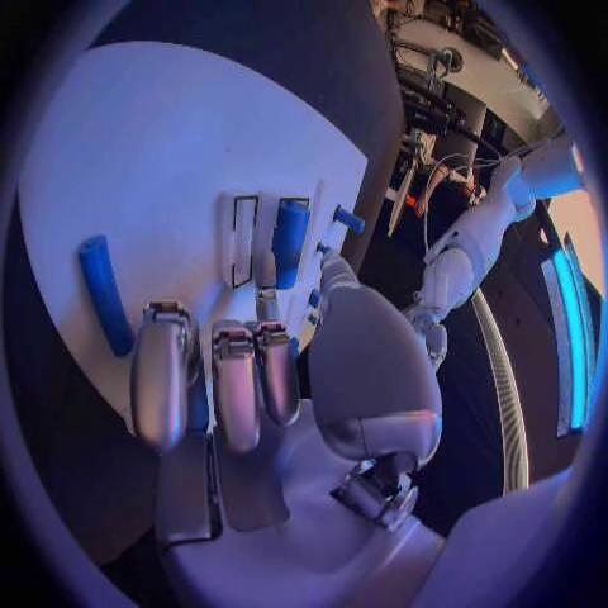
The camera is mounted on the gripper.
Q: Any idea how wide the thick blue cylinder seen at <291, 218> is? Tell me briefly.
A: The thick blue cylinder seen at <291, 218> is approximately 2.3cm in width.
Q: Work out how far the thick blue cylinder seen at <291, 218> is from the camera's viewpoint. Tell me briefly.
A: From the viewpoint of this photo, the thick blue cylinder seen at <291, 218> is 12.3cm away.
